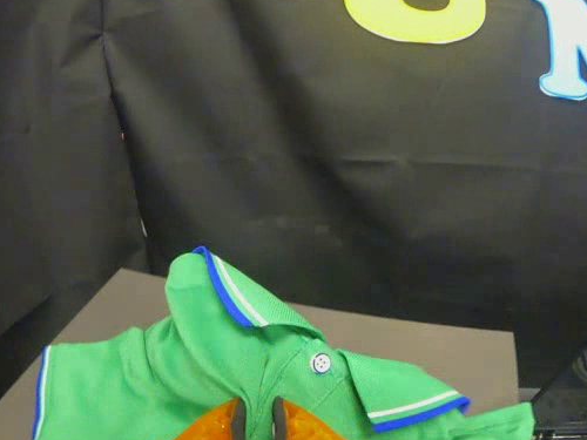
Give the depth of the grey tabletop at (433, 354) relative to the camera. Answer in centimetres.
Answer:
25.8 centimetres, roughly.
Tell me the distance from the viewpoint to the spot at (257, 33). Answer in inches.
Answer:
The camera is 25.5 inches from the spot at (257, 33).
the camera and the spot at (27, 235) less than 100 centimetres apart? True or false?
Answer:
True
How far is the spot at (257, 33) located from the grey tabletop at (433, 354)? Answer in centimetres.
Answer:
68.2 centimetres or so.
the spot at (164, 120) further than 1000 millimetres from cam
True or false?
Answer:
False
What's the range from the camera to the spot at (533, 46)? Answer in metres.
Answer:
0.566 metres or so.
